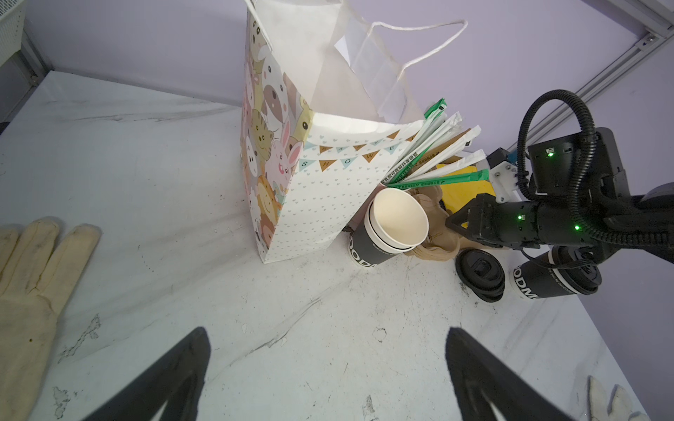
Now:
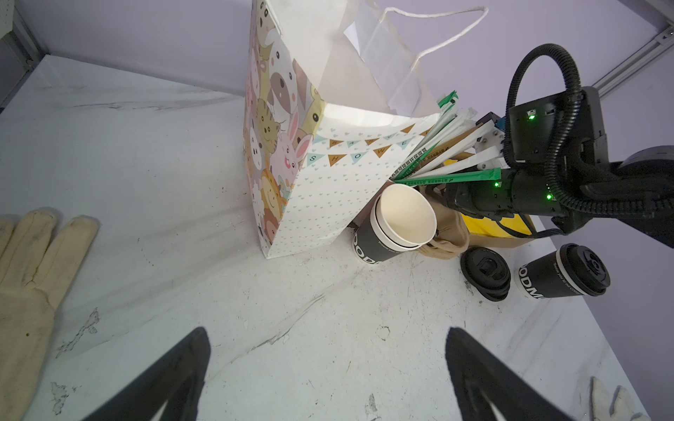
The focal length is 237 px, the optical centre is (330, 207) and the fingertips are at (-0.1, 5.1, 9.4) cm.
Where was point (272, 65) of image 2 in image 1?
[264, 78]
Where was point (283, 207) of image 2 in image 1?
[278, 211]
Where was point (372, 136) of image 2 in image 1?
[360, 142]
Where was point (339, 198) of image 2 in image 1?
[333, 202]
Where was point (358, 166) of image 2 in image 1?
[349, 171]
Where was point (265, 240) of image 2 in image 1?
[263, 245]
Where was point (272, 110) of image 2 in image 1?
[265, 119]
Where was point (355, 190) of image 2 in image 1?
[347, 194]
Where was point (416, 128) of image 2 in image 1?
[402, 134]
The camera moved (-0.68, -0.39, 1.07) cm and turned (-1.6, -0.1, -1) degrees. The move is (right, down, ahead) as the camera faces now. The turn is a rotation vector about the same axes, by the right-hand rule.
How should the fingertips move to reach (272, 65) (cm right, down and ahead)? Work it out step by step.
Match in image 1: (264, 78)
Lens distortion: small
With the camera's turn undone = (264, 78) rotated by (1.6, 0.1, 1) degrees = (266, 68)
Disparity in x = 266 - 272 = -6 px, too small to triangulate
Depth by eye ≈ 18.2 cm
Right of the camera ≈ -4.5 cm
Down from the camera ≈ -10.2 cm
From the fingertips = (right, down, depth) - fingertips = (-4.5, -10.2, 18.2) - (-0.1, 5.1, 9.4) = (-4.4, -15.3, 8.8) cm
Between the fingers? no
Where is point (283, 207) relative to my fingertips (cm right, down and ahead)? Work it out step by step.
Match in image 1: (278, 211)
Lens distortion: small
With the camera's turn undone = (278, 211) rotated by (1.6, 0.1, 1) degrees = (278, 203)
Disparity in x = 278 - 283 = -5 px, too small to triangulate
Depth by eye ≈ 24.5 cm
Right of the camera = (x - centre x) × depth / focal length = (283 - 330) × 24.5 / 237 = -4.9 cm
Down from the camera = (y - centre y) × depth / focal length = (207 - 207) × 24.5 / 237 = 0.0 cm
From the fingertips = (right, down, depth) - fingertips = (-4.9, 0.0, 24.5) - (-0.1, 5.1, 9.4) = (-4.8, -5.1, 15.1) cm
Between the fingers? no
